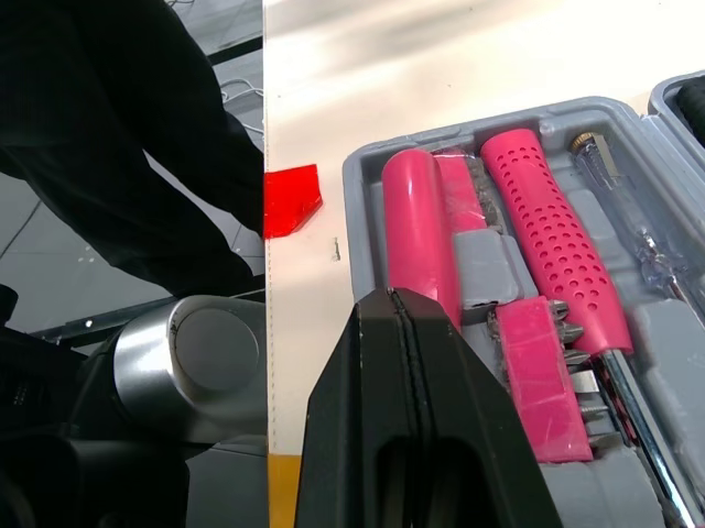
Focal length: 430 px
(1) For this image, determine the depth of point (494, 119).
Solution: ~18.0 cm.
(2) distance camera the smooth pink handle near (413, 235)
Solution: ~14.9 cm.
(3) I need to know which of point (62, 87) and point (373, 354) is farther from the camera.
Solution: Point (62, 87).
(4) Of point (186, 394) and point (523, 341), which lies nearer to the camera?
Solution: Point (523, 341).
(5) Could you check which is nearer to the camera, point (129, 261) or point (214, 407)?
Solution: Point (214, 407).
